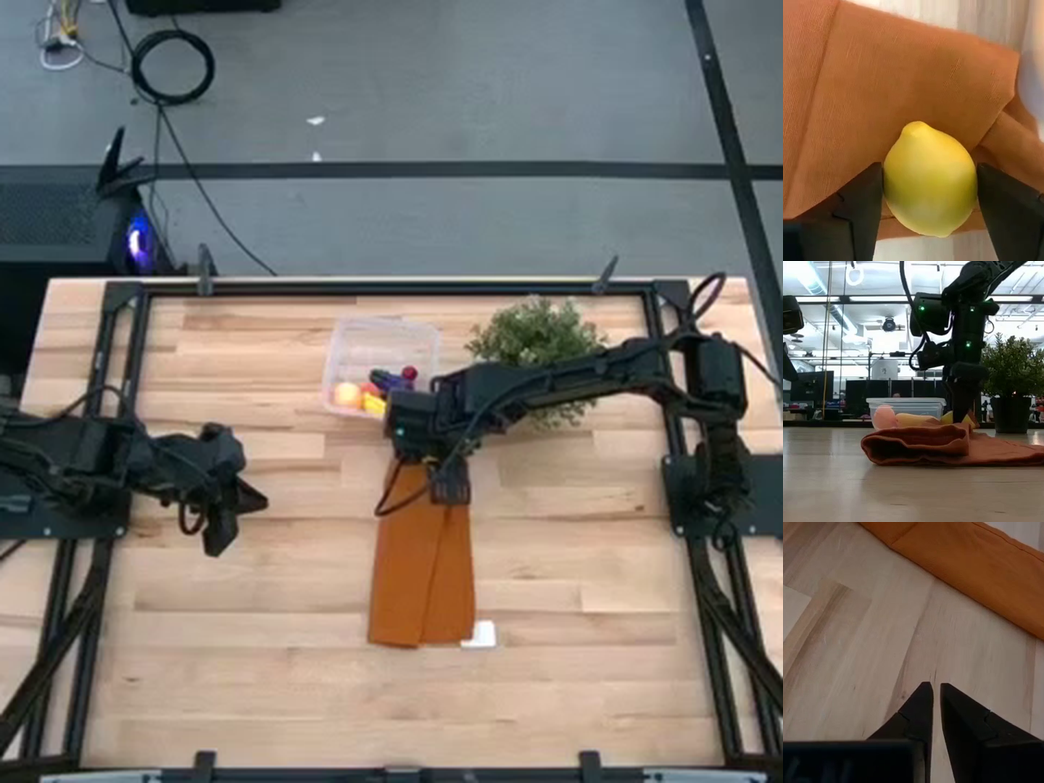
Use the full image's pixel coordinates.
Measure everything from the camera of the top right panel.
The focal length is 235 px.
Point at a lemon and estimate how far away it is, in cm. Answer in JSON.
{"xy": [929, 186], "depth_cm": 9.2}
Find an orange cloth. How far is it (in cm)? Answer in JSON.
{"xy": [791, 109], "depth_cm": 10.8}
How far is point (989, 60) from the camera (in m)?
0.106
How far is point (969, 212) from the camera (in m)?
0.100
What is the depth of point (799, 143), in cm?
10.9
